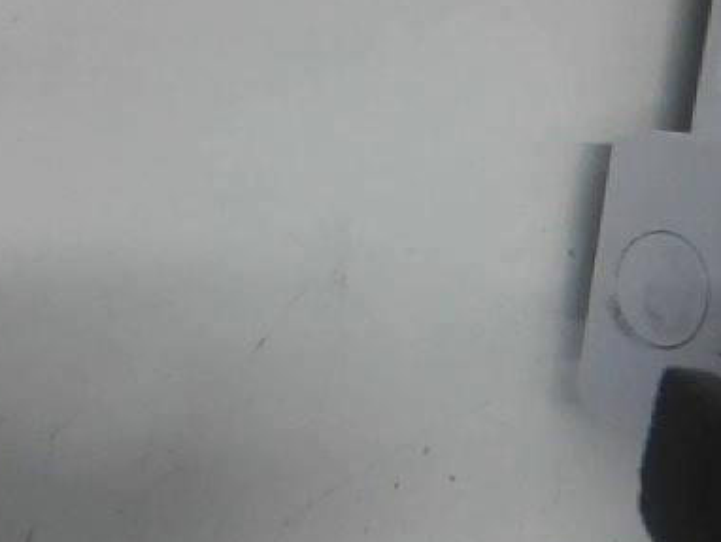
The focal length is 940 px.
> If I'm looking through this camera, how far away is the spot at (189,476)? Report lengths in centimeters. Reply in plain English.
The estimated depth of the spot at (189,476) from the camera is 28.2 cm.
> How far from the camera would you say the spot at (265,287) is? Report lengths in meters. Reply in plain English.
The estimated depth of the spot at (265,287) from the camera is 0.281 m.
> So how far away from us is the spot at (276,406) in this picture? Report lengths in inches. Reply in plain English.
From the viewpoint of this photo, the spot at (276,406) is 11.5 in away.
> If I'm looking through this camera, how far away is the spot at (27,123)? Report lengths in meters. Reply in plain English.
The spot at (27,123) lies at roughly 0.236 m from the camera.
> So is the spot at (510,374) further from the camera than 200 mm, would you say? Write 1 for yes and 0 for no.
1
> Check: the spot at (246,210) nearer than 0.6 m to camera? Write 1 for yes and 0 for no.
1
